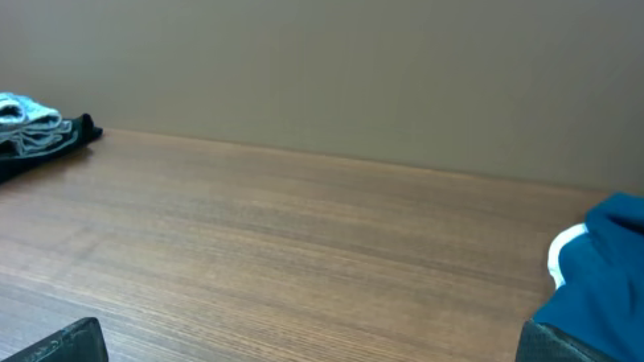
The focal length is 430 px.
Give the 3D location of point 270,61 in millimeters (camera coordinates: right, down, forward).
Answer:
(-75, -174, 625)

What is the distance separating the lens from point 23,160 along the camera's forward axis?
605 millimetres

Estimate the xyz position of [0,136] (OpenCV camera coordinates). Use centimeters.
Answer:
(-42.8, -5.9, 56.5)

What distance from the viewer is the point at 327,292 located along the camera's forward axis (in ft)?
1.243

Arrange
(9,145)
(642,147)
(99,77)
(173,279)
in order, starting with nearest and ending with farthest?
(173,279), (642,147), (9,145), (99,77)

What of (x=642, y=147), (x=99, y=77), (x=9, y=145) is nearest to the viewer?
(x=642, y=147)

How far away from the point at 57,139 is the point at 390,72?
0.496 metres

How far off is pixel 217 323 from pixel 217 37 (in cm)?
44.2

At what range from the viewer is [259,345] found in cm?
32.6

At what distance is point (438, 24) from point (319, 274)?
1.120ft

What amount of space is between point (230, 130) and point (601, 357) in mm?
669

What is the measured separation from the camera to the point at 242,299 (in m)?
0.371

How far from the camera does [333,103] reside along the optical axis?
62.4cm

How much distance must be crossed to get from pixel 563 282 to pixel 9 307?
0.483 meters

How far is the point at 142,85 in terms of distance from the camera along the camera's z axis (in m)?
0.720

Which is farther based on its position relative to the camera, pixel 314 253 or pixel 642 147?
pixel 642 147

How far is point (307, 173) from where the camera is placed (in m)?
0.601

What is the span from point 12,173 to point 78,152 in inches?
3.87

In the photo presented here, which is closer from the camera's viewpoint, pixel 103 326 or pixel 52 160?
pixel 103 326

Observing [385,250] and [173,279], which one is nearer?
[173,279]

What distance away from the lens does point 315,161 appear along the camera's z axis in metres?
0.639

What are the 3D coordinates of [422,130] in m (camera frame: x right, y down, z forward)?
(0.140, -0.071, 0.600)

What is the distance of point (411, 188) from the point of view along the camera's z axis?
560 millimetres
